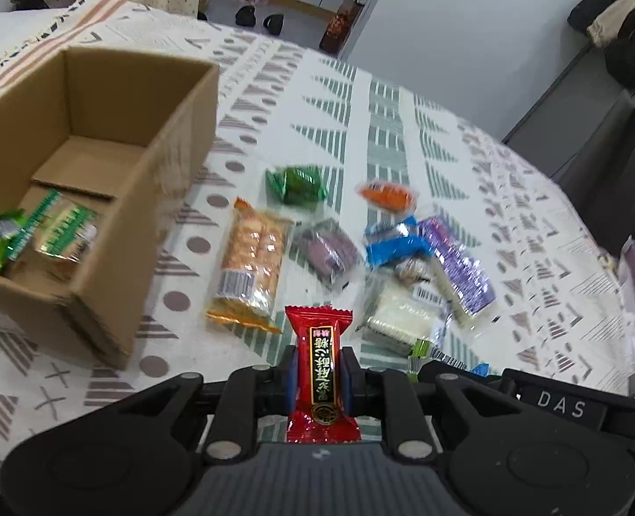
Camera distance of point (551, 83) in cm?

111.4cm

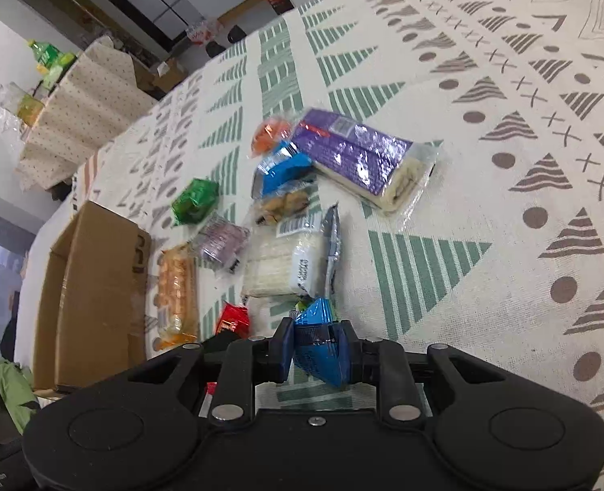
Camera distance of point (561, 181) in cm?

13.1cm

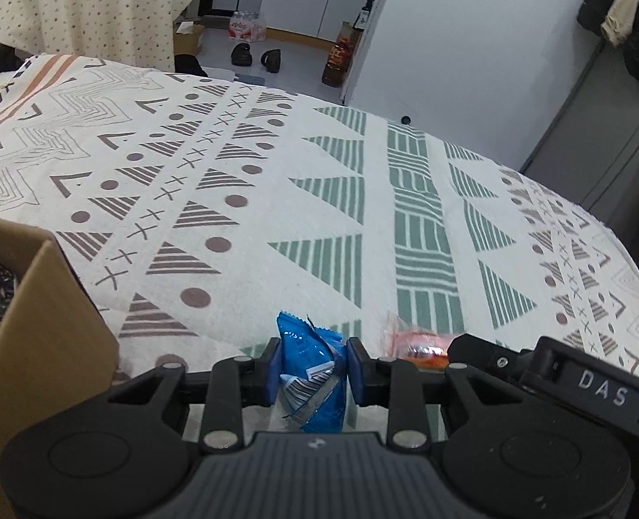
Camera distance of point (561, 110) in cm?

104.3cm

